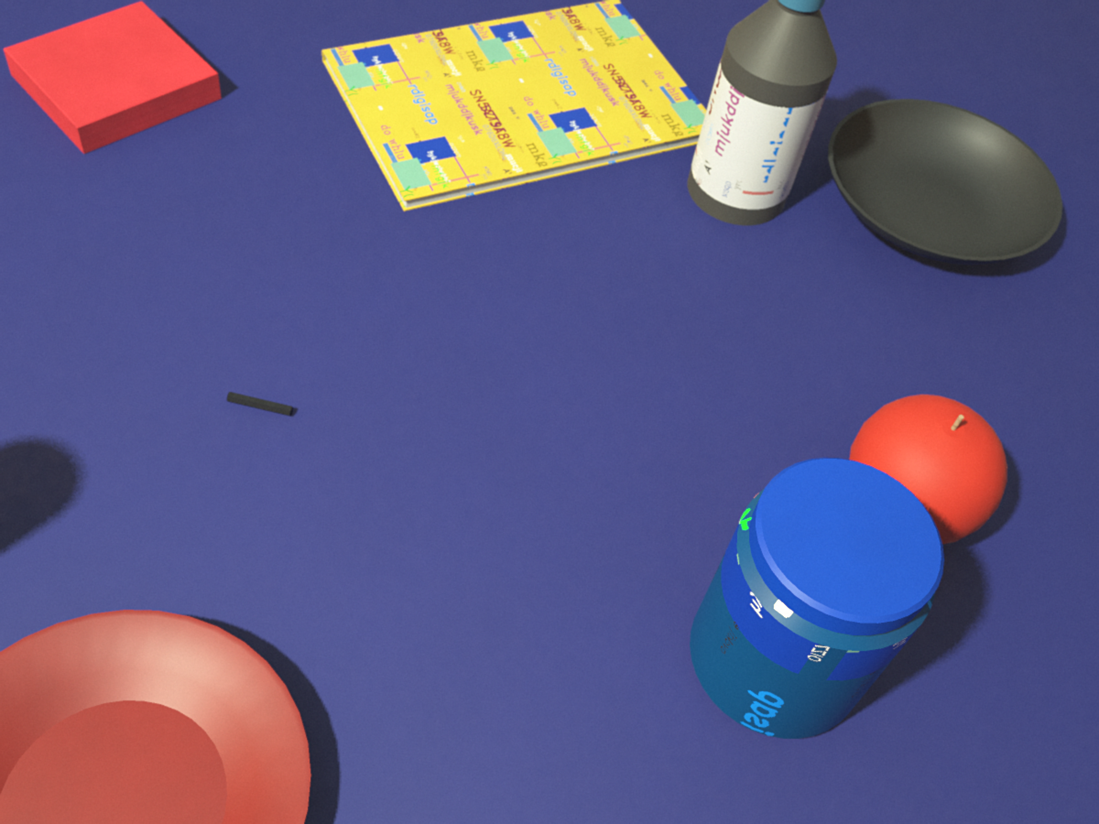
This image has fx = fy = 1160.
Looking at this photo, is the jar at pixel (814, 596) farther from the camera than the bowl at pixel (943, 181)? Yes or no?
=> No.
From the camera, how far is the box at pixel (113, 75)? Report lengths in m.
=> 0.761
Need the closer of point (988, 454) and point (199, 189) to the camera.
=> point (988, 454)
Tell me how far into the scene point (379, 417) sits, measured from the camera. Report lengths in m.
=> 0.647
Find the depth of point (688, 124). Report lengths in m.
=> 0.822
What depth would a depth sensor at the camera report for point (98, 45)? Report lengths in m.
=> 0.778
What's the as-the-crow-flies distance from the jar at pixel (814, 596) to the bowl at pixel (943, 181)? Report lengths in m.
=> 0.463
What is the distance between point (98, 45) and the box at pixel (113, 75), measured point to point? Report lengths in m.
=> 0.034
